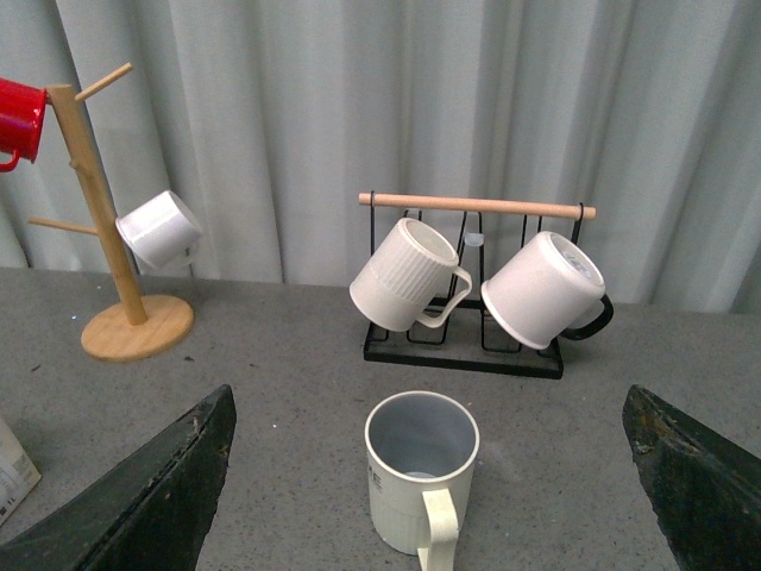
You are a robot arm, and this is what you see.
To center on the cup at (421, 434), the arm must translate right.
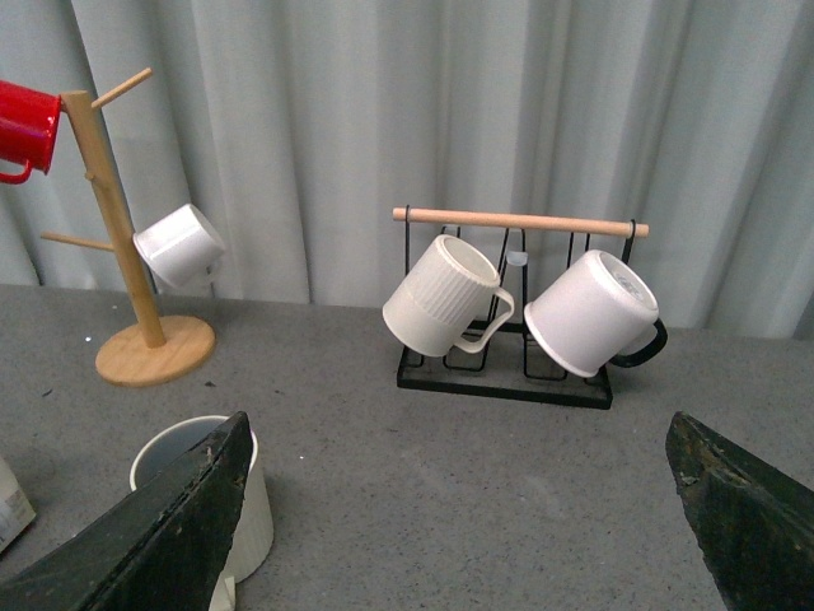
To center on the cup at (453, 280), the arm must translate right.
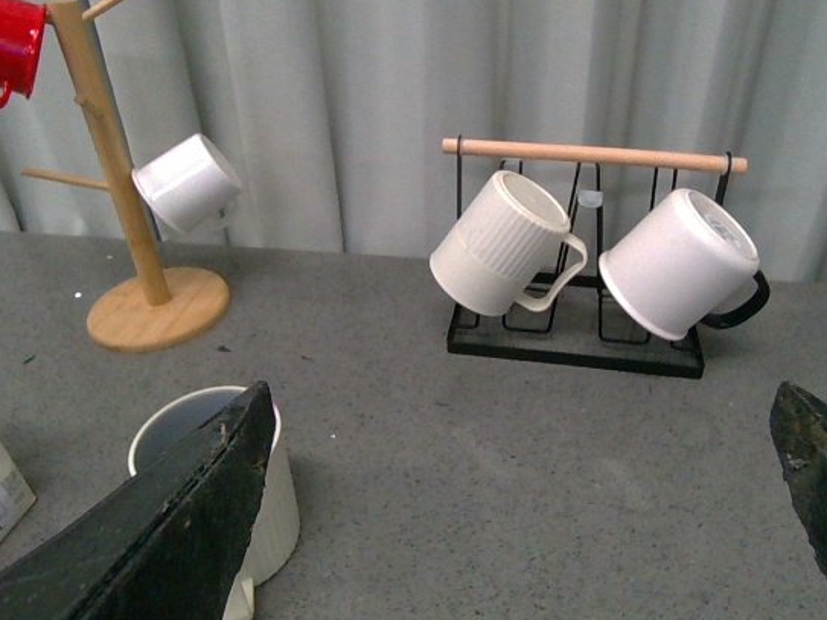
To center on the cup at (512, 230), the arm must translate right.
